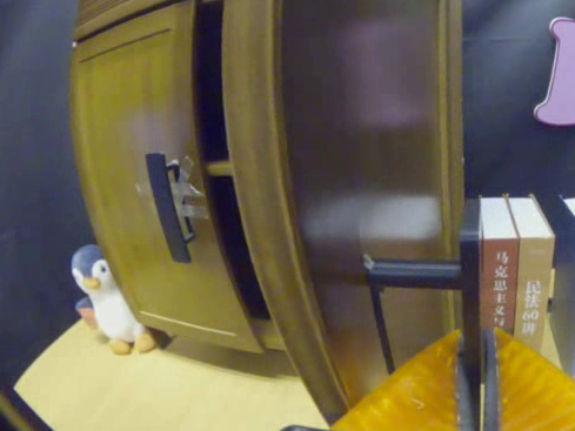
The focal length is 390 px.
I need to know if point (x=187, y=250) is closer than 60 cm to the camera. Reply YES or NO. YES.
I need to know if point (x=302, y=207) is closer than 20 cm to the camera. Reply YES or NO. YES.
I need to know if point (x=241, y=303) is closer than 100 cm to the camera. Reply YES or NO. YES.
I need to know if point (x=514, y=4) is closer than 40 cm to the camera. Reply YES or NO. NO.
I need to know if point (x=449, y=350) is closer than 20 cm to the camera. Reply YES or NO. YES.
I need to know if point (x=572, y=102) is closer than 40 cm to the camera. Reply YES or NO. NO.
